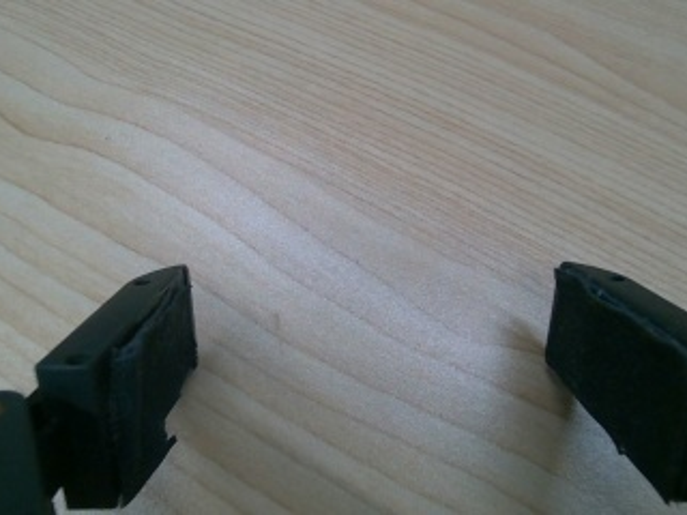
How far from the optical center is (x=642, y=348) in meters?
0.067

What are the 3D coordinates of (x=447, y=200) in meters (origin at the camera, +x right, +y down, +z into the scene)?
(0.028, -0.015, 0.126)

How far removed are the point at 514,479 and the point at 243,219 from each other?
8.5 cm

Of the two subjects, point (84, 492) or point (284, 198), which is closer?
point (84, 492)

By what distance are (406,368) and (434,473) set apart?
0.022 metres

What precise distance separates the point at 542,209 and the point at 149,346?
4.07 inches

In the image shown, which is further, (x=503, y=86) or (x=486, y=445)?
(x=503, y=86)

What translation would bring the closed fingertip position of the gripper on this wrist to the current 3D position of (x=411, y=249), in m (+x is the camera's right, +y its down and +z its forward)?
(0.011, -0.008, 0.005)

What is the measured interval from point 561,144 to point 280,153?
0.268 feet

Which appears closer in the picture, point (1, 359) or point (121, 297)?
point (121, 297)

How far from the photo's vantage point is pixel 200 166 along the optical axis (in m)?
0.128

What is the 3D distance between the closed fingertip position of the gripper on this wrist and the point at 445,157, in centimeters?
4.6

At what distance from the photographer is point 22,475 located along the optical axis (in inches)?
1.79

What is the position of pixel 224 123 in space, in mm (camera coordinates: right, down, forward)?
(-35, -39, 136)

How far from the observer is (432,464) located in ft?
0.308

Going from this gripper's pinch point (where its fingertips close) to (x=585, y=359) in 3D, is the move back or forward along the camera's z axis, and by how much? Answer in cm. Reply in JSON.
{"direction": "back", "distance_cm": 3.2}

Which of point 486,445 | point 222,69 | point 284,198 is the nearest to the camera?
point 486,445

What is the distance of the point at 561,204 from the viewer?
0.127 metres

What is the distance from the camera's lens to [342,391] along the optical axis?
0.100 m

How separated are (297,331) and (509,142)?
0.272 ft

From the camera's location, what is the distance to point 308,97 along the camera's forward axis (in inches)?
5.59

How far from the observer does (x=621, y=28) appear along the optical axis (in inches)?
6.43

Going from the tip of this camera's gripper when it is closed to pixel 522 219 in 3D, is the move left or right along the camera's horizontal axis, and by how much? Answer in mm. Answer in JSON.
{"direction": "right", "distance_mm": 41}

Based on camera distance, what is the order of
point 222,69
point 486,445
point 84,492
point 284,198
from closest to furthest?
1. point 84,492
2. point 486,445
3. point 284,198
4. point 222,69

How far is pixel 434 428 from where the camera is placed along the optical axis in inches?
3.83

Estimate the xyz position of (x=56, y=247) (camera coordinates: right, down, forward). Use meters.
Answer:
(-0.071, -0.002, 0.114)

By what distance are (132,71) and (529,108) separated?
124 mm
